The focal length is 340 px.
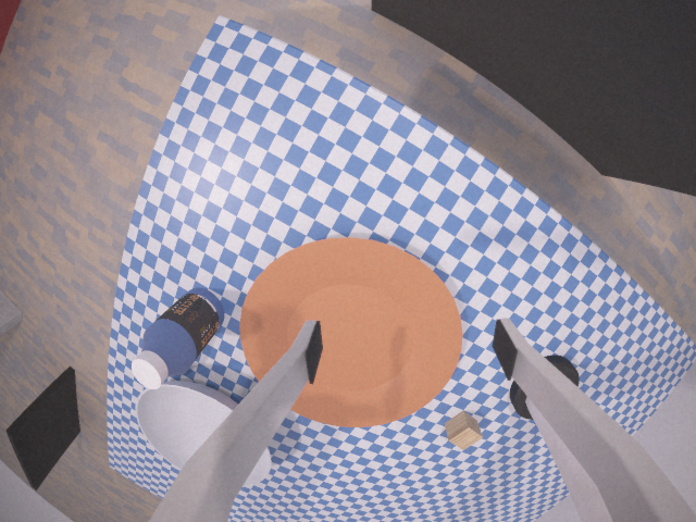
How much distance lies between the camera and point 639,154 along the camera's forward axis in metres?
0.527

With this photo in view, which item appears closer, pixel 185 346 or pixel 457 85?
pixel 185 346

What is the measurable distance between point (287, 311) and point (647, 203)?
1.202 metres

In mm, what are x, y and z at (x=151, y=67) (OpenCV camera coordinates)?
(-622, -582, 818)

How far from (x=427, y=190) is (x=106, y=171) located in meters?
1.125

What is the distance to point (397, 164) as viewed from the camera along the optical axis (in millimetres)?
286

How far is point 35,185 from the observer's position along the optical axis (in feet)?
3.162

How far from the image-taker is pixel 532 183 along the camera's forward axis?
0.854 metres

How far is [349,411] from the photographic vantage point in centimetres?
36.3

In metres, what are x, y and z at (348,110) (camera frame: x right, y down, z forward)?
(-0.002, -0.129, 0.274)

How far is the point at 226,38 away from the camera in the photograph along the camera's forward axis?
257mm

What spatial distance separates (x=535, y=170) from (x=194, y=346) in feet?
3.065

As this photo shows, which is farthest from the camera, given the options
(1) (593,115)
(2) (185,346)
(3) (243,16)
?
(3) (243,16)

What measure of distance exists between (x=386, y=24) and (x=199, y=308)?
32.92 inches

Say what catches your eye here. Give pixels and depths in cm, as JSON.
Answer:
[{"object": "bottle", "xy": [177, 337], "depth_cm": 26.1}, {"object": "block", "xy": [463, 431], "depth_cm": 34.2}, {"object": "plate", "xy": [363, 328], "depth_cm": 33.5}, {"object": "bowl", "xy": [187, 422], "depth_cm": 40.4}]

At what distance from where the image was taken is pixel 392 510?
0.451 meters

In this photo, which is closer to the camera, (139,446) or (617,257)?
(139,446)

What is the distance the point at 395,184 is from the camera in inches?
11.48
